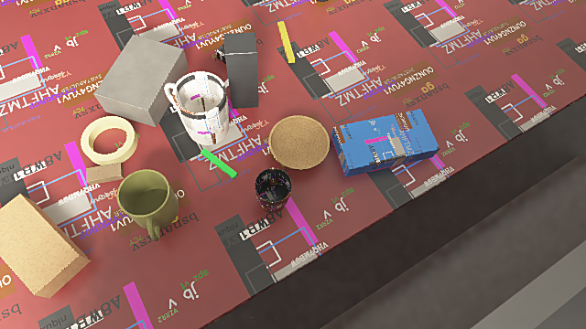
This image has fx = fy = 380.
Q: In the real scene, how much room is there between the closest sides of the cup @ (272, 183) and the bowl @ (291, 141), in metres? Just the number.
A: 0.032
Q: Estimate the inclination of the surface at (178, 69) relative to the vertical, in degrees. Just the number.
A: 1
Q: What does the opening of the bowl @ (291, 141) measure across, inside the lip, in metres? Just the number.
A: 0.118
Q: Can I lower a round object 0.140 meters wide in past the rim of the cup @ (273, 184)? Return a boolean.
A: False
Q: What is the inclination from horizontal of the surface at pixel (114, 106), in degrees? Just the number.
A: 90
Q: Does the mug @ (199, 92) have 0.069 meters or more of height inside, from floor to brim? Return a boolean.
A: True
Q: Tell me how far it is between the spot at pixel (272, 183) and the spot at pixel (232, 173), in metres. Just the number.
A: 0.088
